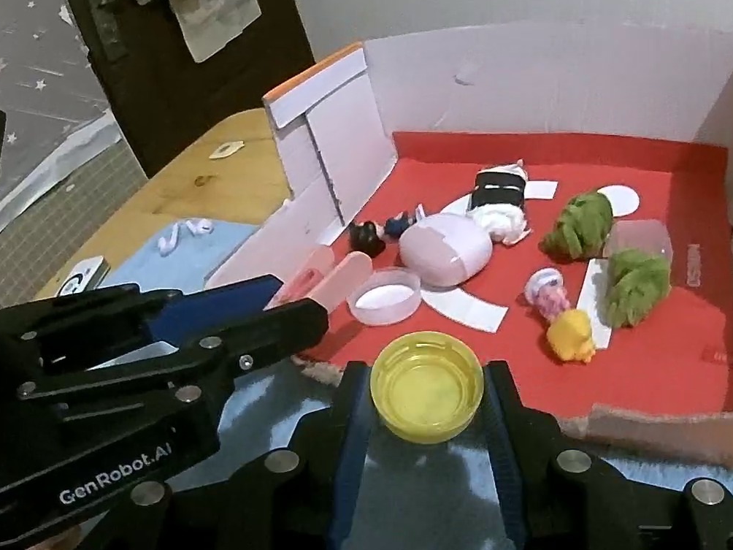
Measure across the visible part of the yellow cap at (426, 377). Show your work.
Physical size ≈ 3.1 cm
Opposite edges: (426, 331), (426, 443)
Size in pixels = 443 - 331 = 112 px
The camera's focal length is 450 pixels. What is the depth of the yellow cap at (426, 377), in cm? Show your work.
Distance from the camera = focal length · physical size / size in pixels = 450 · 3.1 / 112 = 12.5 cm
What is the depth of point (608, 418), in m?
0.12
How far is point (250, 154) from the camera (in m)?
0.50
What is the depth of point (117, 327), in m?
0.14
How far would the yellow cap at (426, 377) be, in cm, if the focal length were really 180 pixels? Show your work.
Distance from the camera = focal length · physical size / size in pixels = 180 · 3.1 / 112 = 5.0 cm
